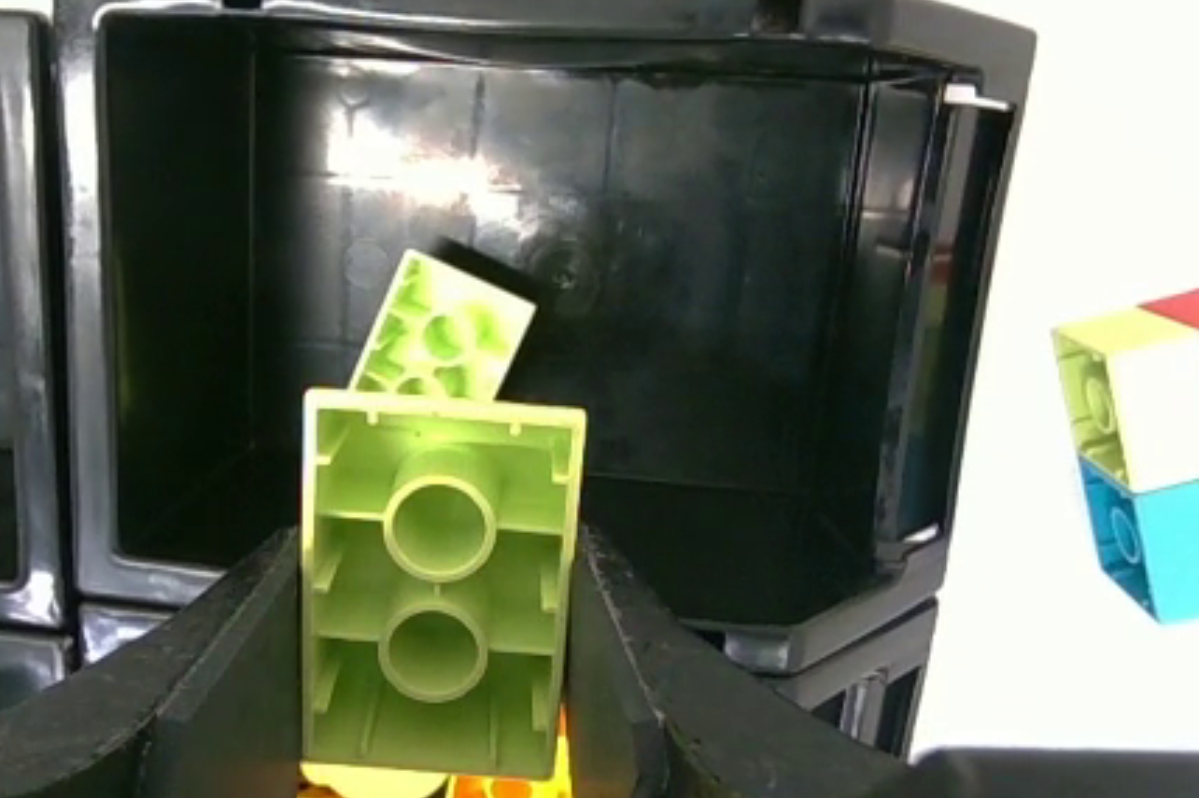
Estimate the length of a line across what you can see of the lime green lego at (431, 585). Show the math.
Physical span ≈ 4.7 cm
Edges: (418, 767), (446, 402)
Span in pixels = √((446 - 418)² + (767 - 402)²) = 366 px
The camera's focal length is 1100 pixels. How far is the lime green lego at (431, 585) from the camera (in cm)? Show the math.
Distance from the camera = focal length · physical span / span in pixels = 1100 · 4.7 / 366 = 14.1 cm
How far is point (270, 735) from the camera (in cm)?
11.8
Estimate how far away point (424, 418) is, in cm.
13.8
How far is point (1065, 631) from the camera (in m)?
0.275
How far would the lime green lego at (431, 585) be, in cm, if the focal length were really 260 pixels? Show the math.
Distance from the camera = focal length · physical span / span in pixels = 260 · 4.7 / 366 = 3.3 cm
